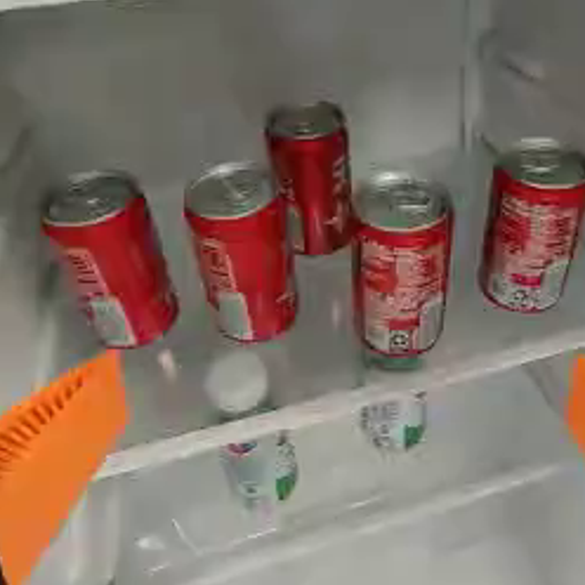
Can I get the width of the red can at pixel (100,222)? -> I'd put it at 0.053 m.
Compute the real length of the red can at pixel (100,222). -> It's 0.108 m long.
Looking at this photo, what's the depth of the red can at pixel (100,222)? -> 0.301 m or so.
